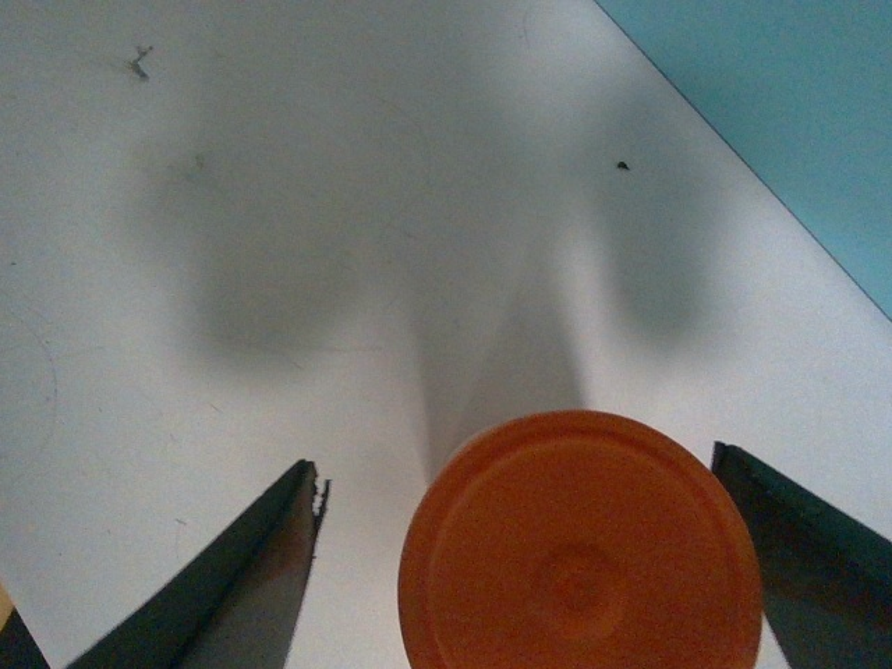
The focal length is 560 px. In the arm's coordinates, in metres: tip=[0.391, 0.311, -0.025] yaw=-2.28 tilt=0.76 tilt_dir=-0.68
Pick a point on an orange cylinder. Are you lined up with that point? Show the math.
Orange cylinder: pixel (579, 559)
Spot straight below the gripper: (490, 465)
Error right in the image ≈ 0.010 m
Error up in the image ≈ -0.011 m
Image right, in the arm's axes = (cos(yaw), sin(yaw)) = (cos(-2.28), sin(-2.28)) = (-0.651, -0.759)
Image up, in the arm's axes = (-sin(yaw), cos(yaw)) = (0.759, -0.651)
Move = error right · image right + error up · image up = 0.010 · (-0.651, -0.759) + (-0.011) · (0.759, -0.651) = (-0.015, 0.000) m
Goal = tip + move = (0.391, 0.311) + (-0.015, 0.000) = (0.376, 0.311) m
Distance to move = √((-0.015)² + 0.000²) = 0.015 m
Lined up (within 0.02 m)? 0.015 < 0.02, so yes
